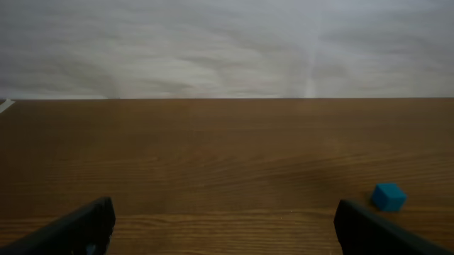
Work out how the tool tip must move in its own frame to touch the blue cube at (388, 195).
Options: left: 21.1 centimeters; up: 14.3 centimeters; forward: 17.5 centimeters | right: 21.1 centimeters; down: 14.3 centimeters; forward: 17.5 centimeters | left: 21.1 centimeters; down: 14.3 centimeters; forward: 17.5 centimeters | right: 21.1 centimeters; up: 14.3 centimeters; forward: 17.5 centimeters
right: 21.1 centimeters; down: 14.3 centimeters; forward: 17.5 centimeters
